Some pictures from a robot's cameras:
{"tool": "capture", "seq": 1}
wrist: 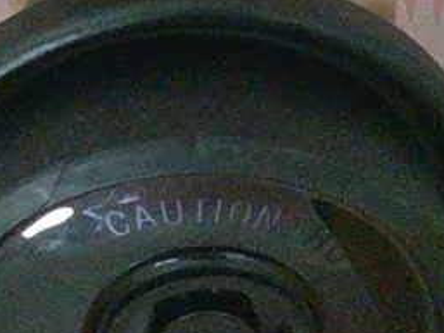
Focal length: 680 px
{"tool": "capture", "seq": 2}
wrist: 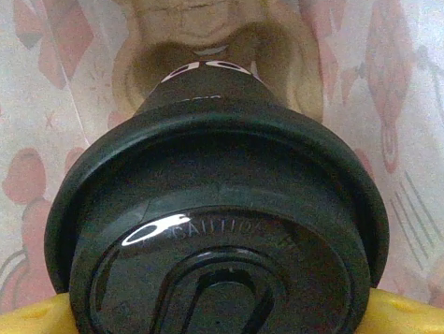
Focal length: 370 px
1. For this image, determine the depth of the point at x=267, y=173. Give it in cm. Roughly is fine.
7 cm.
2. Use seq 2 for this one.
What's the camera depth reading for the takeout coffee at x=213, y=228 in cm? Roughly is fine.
7 cm.
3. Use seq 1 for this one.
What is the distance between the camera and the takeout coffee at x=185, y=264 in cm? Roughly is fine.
7 cm.
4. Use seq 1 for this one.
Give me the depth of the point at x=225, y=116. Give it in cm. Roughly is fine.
7 cm.
